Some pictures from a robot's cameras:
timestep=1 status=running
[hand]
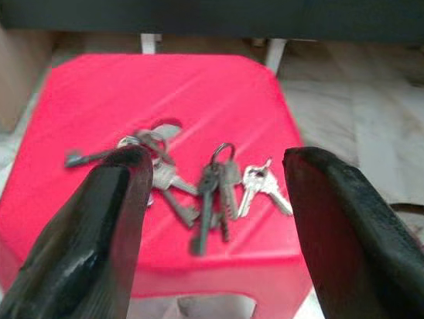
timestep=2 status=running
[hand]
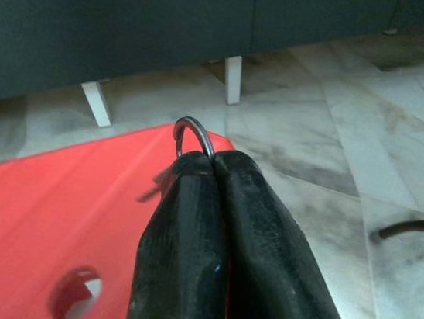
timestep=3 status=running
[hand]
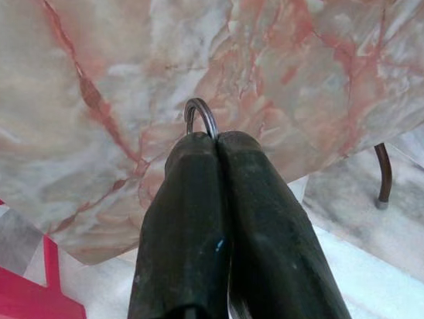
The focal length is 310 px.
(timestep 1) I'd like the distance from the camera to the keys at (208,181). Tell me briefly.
Around 24.2 centimeters.
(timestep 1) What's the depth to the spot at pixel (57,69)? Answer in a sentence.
It's about 33.7 centimeters away.
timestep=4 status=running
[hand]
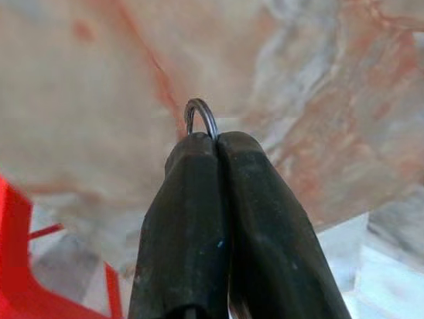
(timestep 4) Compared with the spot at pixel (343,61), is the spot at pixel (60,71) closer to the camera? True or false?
True
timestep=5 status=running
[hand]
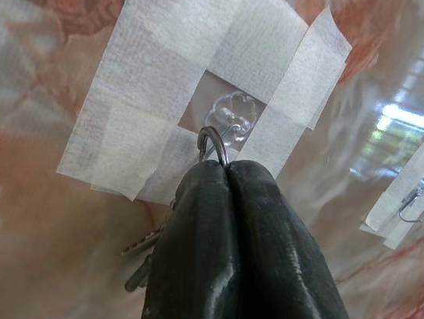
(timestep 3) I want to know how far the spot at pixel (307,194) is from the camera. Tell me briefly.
Depth: 87.6 centimeters.
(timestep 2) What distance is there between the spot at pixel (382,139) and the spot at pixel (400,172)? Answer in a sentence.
I'd say 11.1 centimeters.
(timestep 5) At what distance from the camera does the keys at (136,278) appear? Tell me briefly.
14.7 centimeters, roughly.
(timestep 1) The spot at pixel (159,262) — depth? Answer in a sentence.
The camera is 20.9 centimeters from the spot at pixel (159,262).
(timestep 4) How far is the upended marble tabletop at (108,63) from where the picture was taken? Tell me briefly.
Depth: 20.3 centimeters.
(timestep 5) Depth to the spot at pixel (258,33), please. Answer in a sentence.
Its depth is about 11.6 centimeters.
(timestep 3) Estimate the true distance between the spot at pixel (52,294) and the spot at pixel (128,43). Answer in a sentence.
It comes to 65.2 centimeters.
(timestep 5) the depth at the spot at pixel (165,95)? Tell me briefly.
10.9 centimeters or so.
